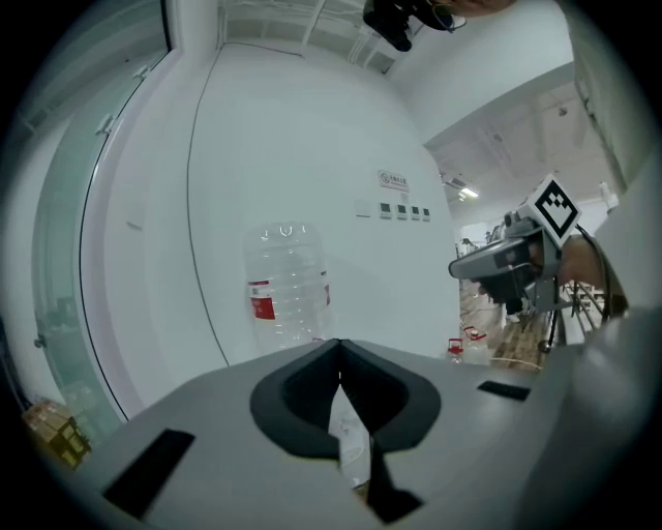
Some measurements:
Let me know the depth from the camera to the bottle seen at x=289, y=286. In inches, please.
15.1 in
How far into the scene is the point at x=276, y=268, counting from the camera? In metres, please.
0.374 m
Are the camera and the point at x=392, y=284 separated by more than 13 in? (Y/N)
Y
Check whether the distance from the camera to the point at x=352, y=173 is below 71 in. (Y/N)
Y
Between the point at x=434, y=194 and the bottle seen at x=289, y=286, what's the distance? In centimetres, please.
132.7 cm
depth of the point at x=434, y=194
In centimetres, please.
107.5 cm
